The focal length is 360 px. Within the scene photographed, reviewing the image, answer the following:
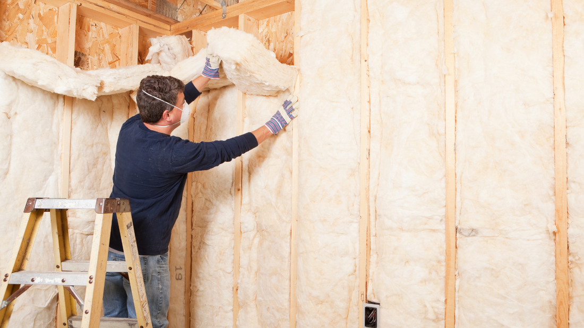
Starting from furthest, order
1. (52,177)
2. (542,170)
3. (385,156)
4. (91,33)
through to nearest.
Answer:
(91,33) > (52,177) > (385,156) > (542,170)

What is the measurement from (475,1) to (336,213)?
1.30m

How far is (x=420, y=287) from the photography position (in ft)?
5.97

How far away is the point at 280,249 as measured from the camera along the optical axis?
7.55ft

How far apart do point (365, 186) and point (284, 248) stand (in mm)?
683

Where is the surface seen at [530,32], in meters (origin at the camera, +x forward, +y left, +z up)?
(1.67, -1.11, 0.61)

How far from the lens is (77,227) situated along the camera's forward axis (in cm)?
242

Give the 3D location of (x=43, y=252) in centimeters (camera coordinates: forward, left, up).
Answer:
(222, 154, -55)

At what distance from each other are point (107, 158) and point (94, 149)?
0.37 feet

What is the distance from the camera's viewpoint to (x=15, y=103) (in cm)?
212

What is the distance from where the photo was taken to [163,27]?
3.11m

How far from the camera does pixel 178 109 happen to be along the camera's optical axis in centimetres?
205

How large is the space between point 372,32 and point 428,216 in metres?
1.05

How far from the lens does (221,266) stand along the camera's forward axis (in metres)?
2.59

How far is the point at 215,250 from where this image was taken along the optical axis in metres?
2.61

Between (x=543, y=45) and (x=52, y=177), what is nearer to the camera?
(x=543, y=45)

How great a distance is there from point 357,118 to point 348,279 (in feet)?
2.98

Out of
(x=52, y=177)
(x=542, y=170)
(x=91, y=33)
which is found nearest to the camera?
(x=542, y=170)

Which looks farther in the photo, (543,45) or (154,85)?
(154,85)

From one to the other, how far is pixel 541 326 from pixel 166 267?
193 centimetres

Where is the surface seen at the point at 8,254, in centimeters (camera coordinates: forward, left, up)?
(210, 166, -53)

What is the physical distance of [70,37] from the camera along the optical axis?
2.50 m

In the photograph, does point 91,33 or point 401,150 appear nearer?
point 401,150
